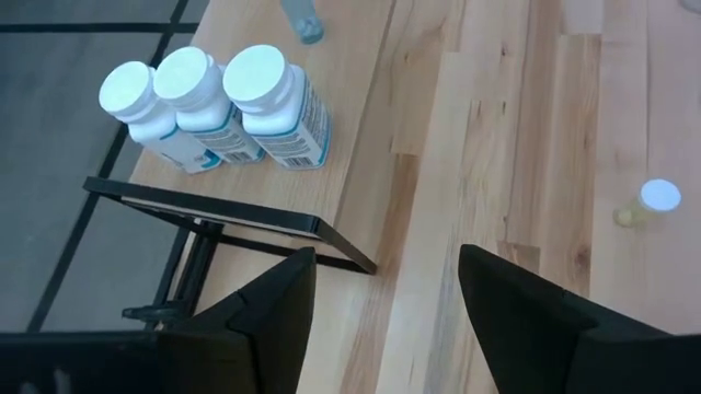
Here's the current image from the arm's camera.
- Tell me the width of the round whitish cap @ column 256, row 74 in the real world. (Unit: mm)
- about 39 mm
- Depth-wise, the round whitish cap @ column 256, row 74 or the small pale bottle @ column 658, row 198: which comes first?
- the round whitish cap
